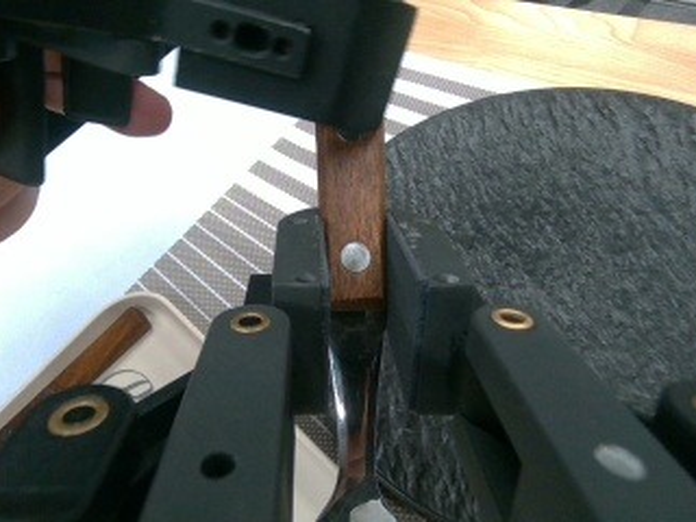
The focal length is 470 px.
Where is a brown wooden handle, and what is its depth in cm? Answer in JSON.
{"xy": [353, 185], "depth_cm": 8.6}
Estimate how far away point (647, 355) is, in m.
0.171
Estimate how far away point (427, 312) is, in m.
0.077
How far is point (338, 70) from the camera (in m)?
0.084
